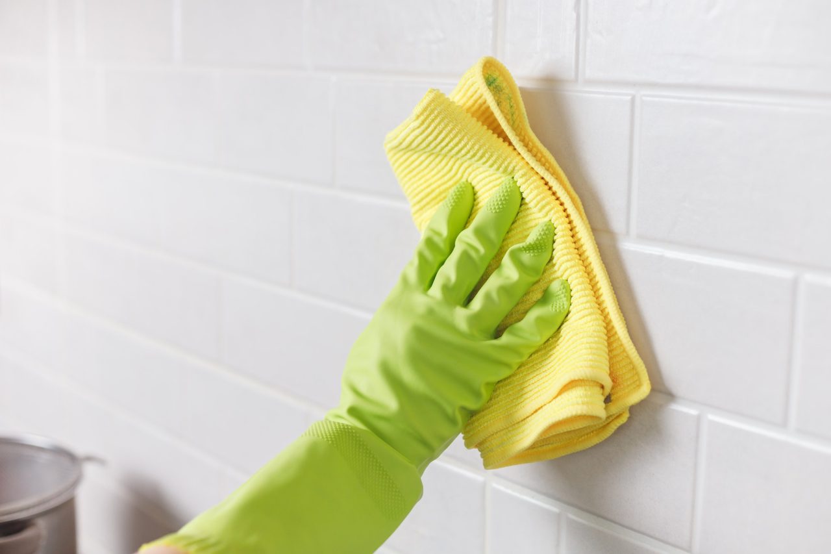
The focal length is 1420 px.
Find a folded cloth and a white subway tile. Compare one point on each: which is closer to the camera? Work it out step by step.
Folded cloth: at (593, 323), depth ≈ 87.4 cm
White subway tile: at (184, 213), depth ≈ 125.9 cm
Compare the depths: 87.4 < 125.9
Closer: folded cloth
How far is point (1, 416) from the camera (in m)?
1.655
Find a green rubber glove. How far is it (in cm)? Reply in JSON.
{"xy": [448, 328], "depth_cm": 89.0}
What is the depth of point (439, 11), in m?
0.978
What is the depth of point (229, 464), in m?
1.257
